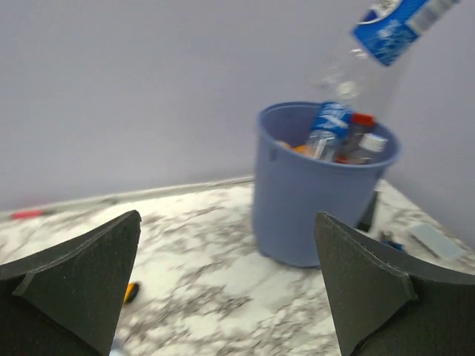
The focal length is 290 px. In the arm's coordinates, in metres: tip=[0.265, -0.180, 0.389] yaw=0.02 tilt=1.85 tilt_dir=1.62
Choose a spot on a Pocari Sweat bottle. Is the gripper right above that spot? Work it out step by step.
Pocari Sweat bottle: pixel (393, 24)
Spot straight below the gripper: below the image
Gap right in the image ≈ 0.153 m
Gap up in the image ≈ 0.213 m
Image right, in the arm's axes = (cos(yaw), sin(yaw)) = (cos(0.02), sin(0.02)) = (1.000, 0.020)
Image up, in the arm's axes = (-sin(yaw), cos(yaw)) = (-0.020, 1.000)
Move = gap right × image right + gap up × image up = 0.153 × (1.000, 0.020) + 0.213 × (-0.020, 1.000) = (0.149, 0.216) m
Target = tip + move = (0.265, -0.180) + (0.149, 0.216) = (0.414, 0.036) m
Distance to move = √(0.149² + 0.216²) = 0.262 m
Lined up (within 0.02 m)? 0.262 ≥ 0.02, so no
